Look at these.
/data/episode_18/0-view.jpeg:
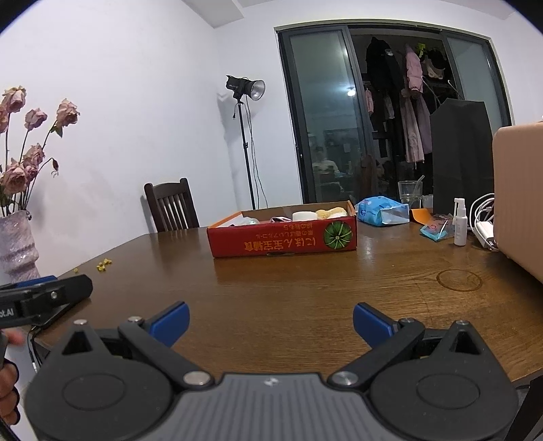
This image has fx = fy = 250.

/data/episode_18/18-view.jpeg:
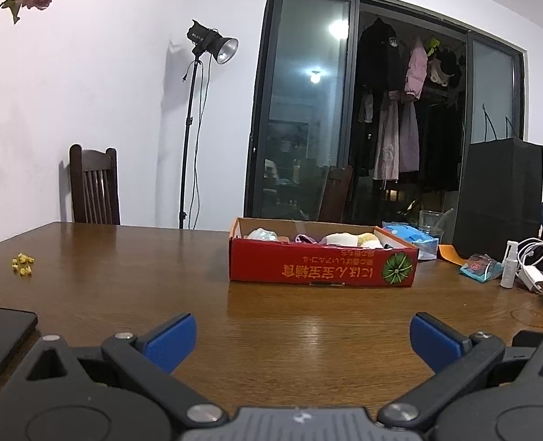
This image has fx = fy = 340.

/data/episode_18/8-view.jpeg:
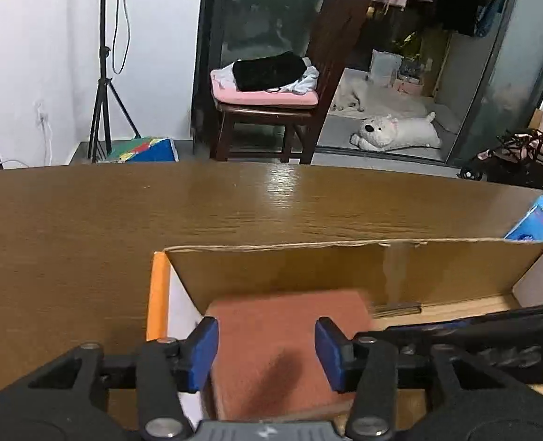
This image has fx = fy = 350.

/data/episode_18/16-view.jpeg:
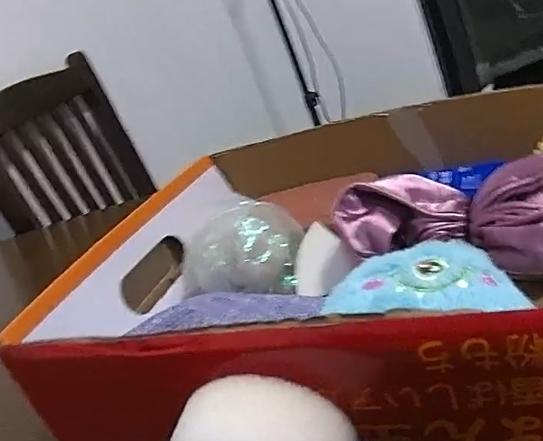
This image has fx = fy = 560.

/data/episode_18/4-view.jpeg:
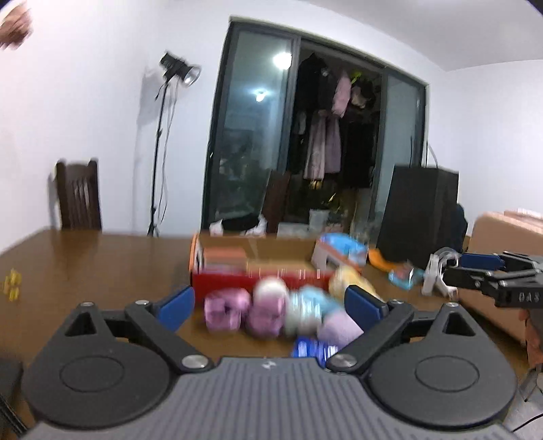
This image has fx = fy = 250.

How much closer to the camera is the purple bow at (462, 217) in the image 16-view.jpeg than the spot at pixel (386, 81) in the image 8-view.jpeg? 2.962 m
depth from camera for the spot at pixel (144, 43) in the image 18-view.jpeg roughly 1.487 m
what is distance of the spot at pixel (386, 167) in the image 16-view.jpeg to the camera roughly 0.357 m
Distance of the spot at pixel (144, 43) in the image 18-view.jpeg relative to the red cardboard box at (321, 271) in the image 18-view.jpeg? roughly 1.570 m
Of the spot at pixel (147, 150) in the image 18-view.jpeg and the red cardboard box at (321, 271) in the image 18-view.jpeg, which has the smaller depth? the red cardboard box at (321, 271) in the image 18-view.jpeg
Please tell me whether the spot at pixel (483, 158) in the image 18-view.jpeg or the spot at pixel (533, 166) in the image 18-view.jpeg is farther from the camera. the spot at pixel (483, 158) in the image 18-view.jpeg
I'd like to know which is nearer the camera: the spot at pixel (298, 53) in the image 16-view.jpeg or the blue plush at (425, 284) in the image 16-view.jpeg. the blue plush at (425, 284) in the image 16-view.jpeg
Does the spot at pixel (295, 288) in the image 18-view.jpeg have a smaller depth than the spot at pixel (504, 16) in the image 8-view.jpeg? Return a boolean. true
